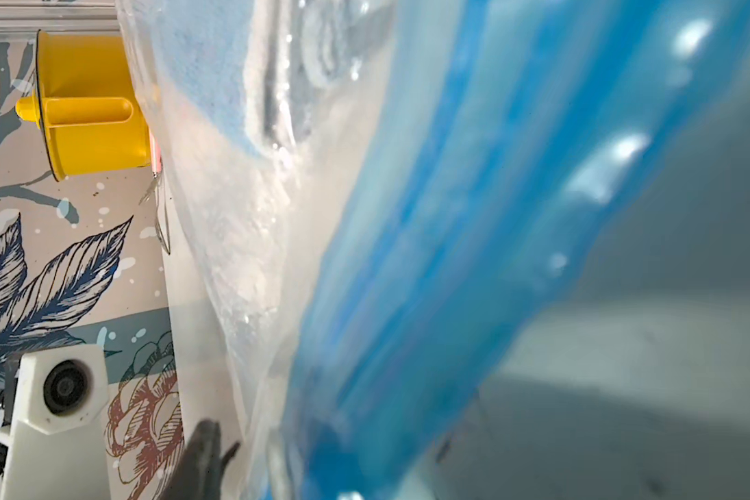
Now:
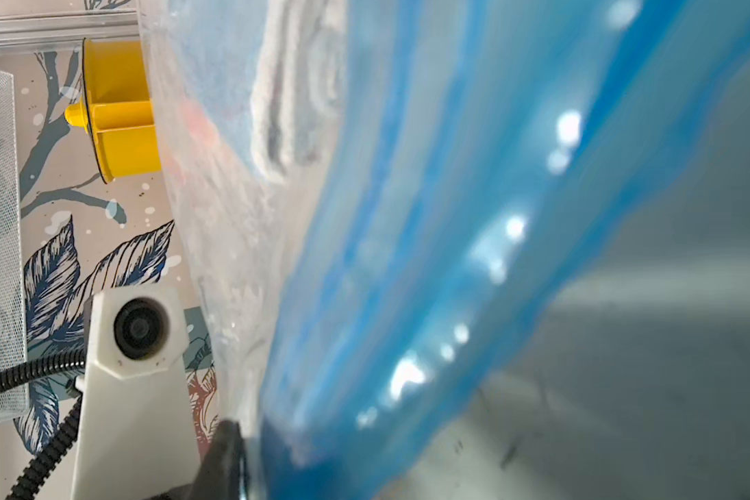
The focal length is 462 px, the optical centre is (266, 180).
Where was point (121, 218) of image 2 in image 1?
[73, 218]
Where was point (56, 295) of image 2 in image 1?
[0, 297]
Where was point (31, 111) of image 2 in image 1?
out of view
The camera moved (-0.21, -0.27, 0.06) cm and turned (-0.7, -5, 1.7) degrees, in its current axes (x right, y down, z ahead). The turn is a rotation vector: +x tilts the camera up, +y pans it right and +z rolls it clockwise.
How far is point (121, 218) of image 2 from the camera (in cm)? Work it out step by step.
In image 1: (73, 218)
Lens distortion: small
With the camera's turn undone = (73, 218) rotated by (0.7, 5, -1.7) degrees = (120, 216)
Disparity in y = 216 - 218 = -2 px, too small to triangulate
Depth ~ 74.8 cm
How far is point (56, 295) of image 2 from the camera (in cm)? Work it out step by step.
In image 1: (0, 297)
Lens distortion: small
With the camera's turn undone = (0, 297) rotated by (0.7, 5, -1.7) degrees = (55, 293)
Disparity in y = 293 - 295 = -2 px, too small to triangulate
Depth ~ 70.5 cm
